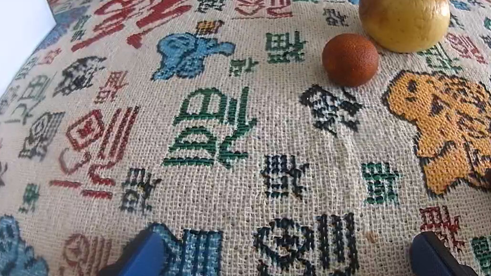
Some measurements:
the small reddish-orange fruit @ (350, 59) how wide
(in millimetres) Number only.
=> 33
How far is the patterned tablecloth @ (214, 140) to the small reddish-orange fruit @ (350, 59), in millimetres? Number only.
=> 82
